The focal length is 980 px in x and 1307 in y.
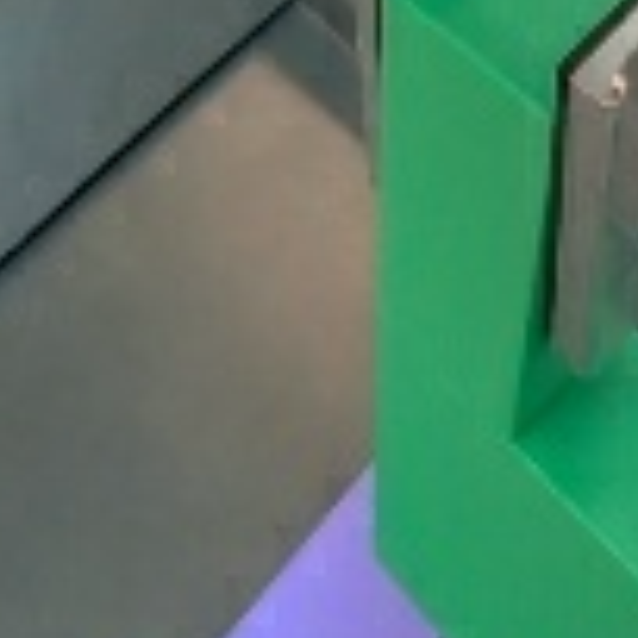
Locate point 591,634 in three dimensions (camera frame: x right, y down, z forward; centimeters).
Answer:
(4.3, 3.8, 14.9)

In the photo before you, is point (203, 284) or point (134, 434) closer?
point (134, 434)

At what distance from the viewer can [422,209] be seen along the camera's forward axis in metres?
0.143

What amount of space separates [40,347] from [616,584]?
0.429 metres

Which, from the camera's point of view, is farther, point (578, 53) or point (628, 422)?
point (628, 422)

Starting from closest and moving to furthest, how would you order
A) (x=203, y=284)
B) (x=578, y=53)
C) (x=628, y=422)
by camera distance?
(x=578, y=53), (x=628, y=422), (x=203, y=284)

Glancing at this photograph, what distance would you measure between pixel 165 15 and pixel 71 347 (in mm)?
159

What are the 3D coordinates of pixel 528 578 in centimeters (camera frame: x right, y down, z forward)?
(3.5, 3.2, 15.7)

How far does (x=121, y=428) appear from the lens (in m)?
0.499

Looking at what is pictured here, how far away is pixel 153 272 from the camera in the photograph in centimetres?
54.0

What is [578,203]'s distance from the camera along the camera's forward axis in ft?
0.391

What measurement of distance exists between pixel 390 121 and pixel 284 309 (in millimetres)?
381

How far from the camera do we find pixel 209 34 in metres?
0.596

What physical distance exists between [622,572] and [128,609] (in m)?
0.353

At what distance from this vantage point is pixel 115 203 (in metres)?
0.564

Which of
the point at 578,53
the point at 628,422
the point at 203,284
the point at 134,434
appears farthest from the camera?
the point at 203,284

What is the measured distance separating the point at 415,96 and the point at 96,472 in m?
0.384

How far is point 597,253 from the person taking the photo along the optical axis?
122mm

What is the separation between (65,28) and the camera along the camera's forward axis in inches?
22.19

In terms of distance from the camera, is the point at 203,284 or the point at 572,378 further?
the point at 203,284

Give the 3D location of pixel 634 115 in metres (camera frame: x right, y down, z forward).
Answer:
(0.035, -0.017, 0.107)

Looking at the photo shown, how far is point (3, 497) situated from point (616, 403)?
39.6 cm

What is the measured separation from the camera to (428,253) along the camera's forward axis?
145 mm
